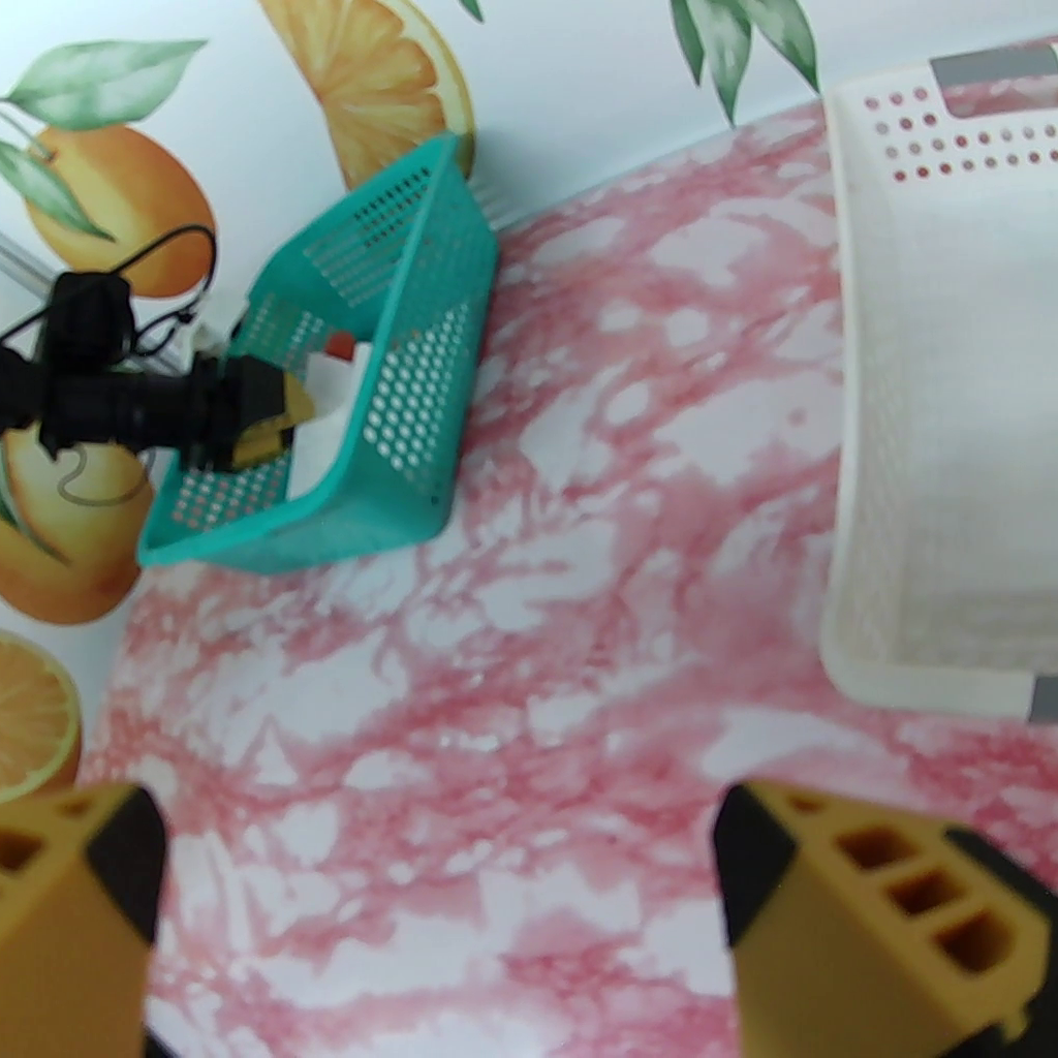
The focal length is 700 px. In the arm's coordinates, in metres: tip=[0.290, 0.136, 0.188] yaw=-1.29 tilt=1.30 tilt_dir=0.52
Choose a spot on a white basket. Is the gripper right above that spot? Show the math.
White basket: pixel (988, 549)
Spot straight below the gripper: (781, 891)
Offset right in the image ≈ 0.118 m
Offset up in the image ≈ 0.090 m
Image right, in the arm's axes = (cos(yaw), sin(yaw)) = (cos(-1.29), sin(-1.29)) = (0.277, -0.961)
Image up, in the arm's axes = (-sin(yaw), cos(yaw)) = (0.961, 0.277)
Move = offset right · image right + offset up · image up = 0.118 · (0.277, -0.961) + 0.090 · (0.961, 0.277) = (0.119, -0.088) m
New position = tip + move = (0.290, 0.136) + (0.119, -0.088) = (0.409, 0.048) m
Distance to move = √(0.119² + (-0.088)²) = 0.148 m
Lined up (within 0.02 m)? 0.148 ≥ 0.02, so no
